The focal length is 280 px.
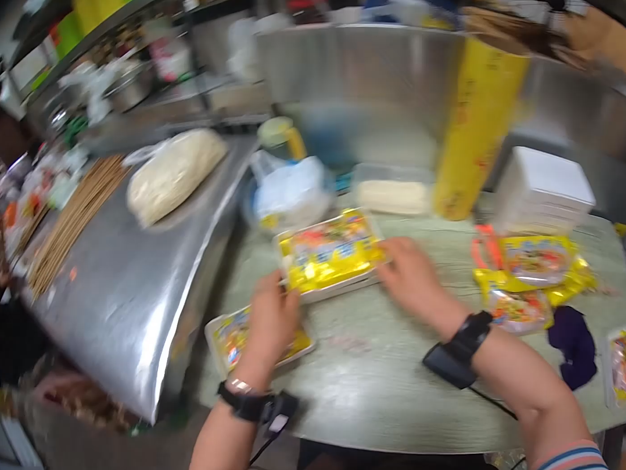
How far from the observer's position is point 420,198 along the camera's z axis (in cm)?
53.1

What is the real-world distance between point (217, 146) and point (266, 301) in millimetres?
349

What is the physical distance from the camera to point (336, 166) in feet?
1.95

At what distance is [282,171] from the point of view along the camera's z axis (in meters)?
0.49

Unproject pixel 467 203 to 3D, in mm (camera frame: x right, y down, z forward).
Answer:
(294, -64, 469)

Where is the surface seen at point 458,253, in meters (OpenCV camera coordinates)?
(0.277, 0.035, 0.477)

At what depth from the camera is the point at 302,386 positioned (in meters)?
0.40

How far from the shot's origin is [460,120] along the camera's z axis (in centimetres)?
34.4

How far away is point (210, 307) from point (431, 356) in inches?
16.01

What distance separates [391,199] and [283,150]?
0.790 ft

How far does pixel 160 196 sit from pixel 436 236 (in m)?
0.54

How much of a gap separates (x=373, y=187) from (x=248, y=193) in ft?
0.83

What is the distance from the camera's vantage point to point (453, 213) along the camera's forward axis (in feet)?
1.63

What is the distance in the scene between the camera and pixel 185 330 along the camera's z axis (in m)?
0.39

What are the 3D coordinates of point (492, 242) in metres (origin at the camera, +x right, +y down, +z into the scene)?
(0.348, 0.012, 0.457)

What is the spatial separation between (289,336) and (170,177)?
366mm

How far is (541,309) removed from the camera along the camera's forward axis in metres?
0.35

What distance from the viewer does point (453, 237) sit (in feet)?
1.63
